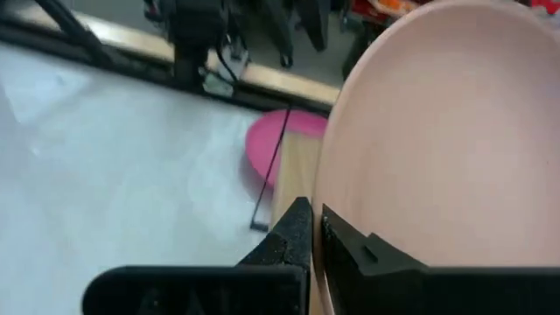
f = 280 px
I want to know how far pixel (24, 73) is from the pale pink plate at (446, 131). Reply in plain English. My estimate is 55.1 cm.
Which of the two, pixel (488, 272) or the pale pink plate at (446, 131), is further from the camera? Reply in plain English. Farther: the pale pink plate at (446, 131)
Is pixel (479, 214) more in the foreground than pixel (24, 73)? yep
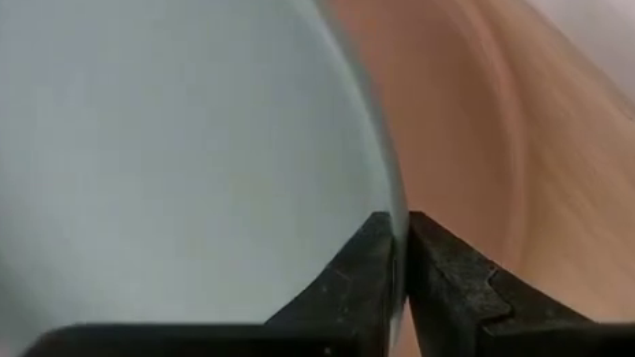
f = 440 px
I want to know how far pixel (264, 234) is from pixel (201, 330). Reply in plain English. My estimate is 10.2 cm.
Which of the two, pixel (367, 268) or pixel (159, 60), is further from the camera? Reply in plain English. Farther: pixel (159, 60)
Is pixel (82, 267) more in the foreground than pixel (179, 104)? nope
